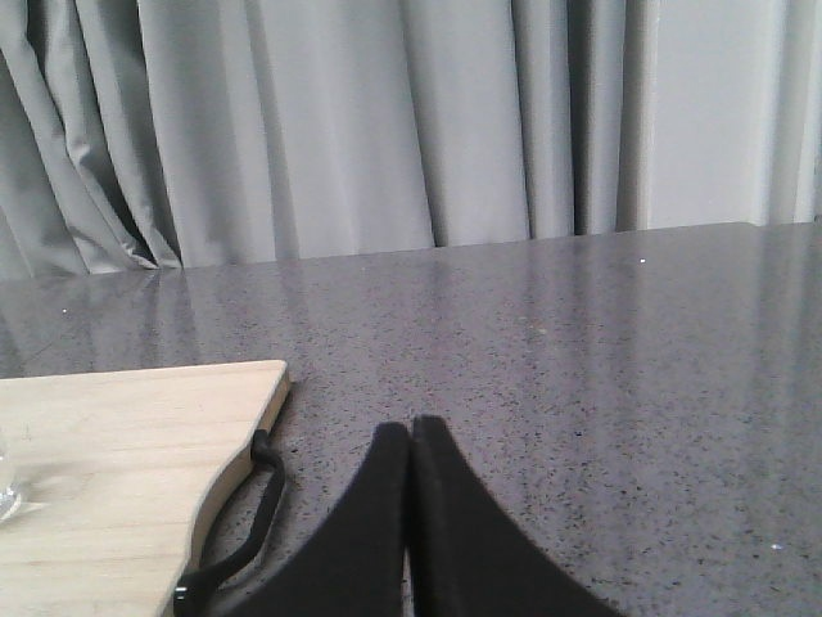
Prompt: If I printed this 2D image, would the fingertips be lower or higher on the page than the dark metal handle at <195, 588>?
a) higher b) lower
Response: a

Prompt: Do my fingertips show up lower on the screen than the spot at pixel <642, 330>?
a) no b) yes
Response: b

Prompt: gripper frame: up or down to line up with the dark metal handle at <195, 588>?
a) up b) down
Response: b

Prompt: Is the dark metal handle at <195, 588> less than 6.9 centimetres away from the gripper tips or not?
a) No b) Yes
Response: a

